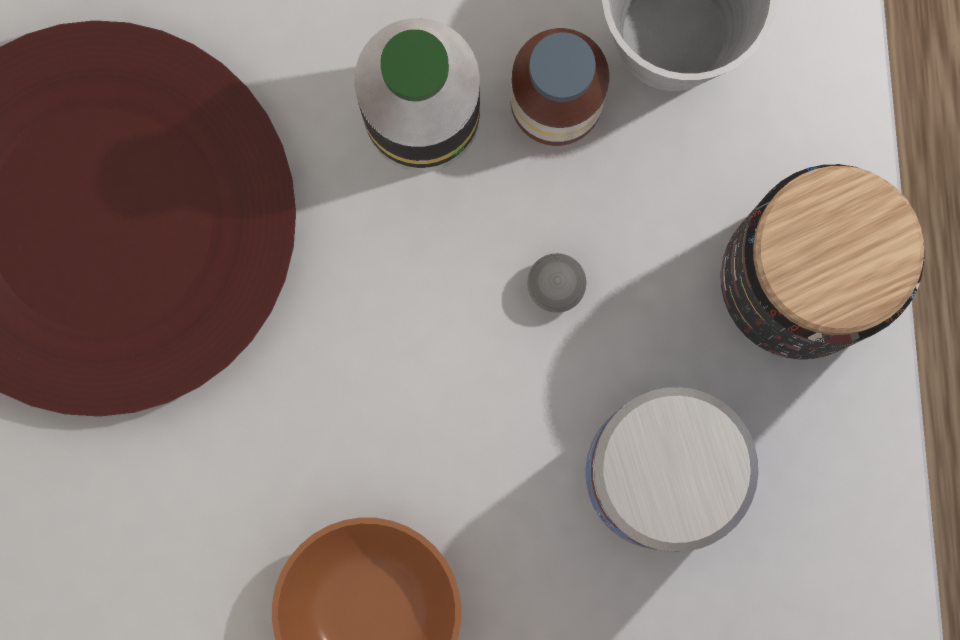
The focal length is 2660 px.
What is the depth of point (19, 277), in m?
1.30
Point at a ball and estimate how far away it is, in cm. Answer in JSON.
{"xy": [556, 283], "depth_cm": 128.0}
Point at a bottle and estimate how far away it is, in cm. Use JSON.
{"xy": [558, 86], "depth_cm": 121.3}
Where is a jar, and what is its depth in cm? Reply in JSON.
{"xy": [822, 262], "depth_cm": 116.3}
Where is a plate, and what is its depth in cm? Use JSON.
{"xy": [132, 218], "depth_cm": 130.7}
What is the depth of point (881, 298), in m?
1.16
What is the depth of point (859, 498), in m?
1.30
